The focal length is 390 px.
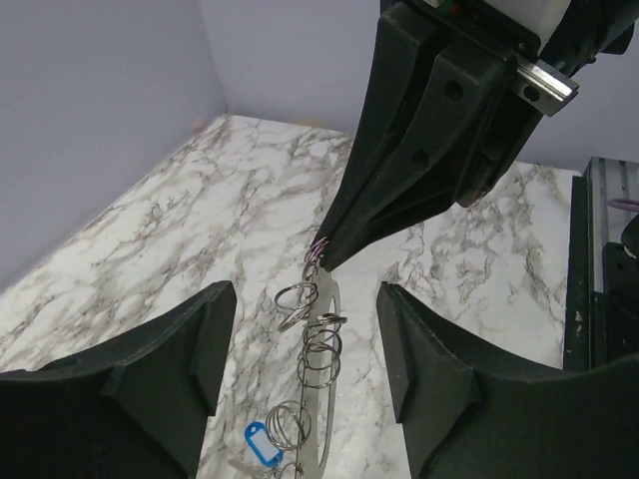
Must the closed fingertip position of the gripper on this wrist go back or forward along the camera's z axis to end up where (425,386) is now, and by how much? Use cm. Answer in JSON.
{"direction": "back", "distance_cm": 5.4}

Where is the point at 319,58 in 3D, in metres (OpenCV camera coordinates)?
(-0.007, -0.351, 0.733)

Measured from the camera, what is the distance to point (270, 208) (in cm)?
63.6

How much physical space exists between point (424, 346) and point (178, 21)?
2.671ft

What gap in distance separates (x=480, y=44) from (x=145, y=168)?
2.375ft

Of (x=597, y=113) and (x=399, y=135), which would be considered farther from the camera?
(x=597, y=113)

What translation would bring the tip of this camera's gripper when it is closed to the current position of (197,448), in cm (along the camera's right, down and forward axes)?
(-3.0, 4.1, -3.5)

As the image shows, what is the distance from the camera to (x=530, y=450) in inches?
2.11

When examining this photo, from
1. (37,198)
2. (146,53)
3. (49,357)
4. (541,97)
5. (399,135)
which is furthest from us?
(146,53)

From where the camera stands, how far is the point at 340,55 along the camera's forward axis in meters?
0.71

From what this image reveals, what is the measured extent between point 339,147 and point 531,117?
607mm

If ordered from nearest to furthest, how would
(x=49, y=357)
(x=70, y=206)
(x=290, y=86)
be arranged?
(x=49, y=357), (x=70, y=206), (x=290, y=86)

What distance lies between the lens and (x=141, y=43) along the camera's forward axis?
0.66 m

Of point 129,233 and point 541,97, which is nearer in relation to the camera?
point 541,97

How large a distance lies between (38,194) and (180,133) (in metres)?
0.30

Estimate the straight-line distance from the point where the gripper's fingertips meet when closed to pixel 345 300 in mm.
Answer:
351

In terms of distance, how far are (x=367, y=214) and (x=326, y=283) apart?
1.98 inches

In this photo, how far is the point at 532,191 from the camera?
24.21 inches

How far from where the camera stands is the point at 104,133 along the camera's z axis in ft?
2.10

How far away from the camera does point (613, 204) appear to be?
0.57 meters

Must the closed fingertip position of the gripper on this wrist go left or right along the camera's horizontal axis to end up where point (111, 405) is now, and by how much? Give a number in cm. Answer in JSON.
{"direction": "left", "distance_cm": 3.0}

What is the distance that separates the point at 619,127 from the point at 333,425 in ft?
2.04

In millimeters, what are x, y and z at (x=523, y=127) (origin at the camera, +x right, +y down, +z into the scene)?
(84, -49, 162)

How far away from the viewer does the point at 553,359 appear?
0.42 meters

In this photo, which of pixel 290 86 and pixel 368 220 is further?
pixel 290 86

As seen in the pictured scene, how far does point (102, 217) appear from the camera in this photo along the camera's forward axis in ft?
2.15

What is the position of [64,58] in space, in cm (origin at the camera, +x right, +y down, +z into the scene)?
(-37.1, -26.7, 55.5)
